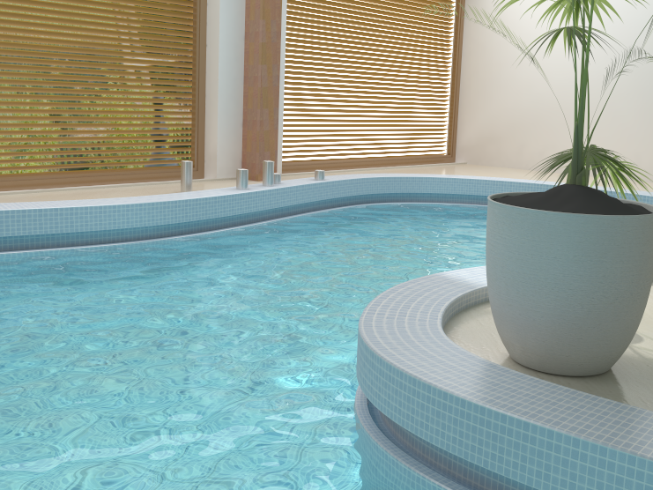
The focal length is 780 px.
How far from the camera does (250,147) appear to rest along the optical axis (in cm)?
913

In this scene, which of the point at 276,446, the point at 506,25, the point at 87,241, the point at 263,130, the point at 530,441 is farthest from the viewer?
the point at 506,25

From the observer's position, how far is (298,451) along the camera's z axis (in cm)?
286

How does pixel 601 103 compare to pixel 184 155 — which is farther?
pixel 601 103

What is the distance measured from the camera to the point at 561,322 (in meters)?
2.84

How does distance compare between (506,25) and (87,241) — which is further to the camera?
(506,25)

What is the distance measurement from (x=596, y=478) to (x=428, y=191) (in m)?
7.60

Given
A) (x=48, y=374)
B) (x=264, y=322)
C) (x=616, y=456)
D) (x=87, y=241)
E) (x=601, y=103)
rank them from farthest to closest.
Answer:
(x=601, y=103) > (x=87, y=241) > (x=264, y=322) > (x=48, y=374) > (x=616, y=456)

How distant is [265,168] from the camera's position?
26.0 feet

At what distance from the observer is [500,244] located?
295 cm

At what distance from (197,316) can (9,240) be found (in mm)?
2328

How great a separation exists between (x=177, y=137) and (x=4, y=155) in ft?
6.65

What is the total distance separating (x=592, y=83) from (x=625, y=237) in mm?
9338

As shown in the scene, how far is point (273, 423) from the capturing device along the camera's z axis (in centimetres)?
310

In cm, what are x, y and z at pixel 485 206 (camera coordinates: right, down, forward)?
(197, -48, 966)

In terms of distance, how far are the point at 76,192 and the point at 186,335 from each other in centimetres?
391

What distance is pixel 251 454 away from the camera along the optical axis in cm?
283

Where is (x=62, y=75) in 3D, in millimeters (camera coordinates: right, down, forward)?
(-2666, -1713, 7896)

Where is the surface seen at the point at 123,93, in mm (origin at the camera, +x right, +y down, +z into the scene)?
(-2205, -1647, 8511)

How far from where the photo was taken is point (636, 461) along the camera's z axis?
2.16m

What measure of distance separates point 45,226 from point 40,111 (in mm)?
2244

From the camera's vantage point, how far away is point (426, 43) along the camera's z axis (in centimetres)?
1244

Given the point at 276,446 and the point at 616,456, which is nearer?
the point at 616,456
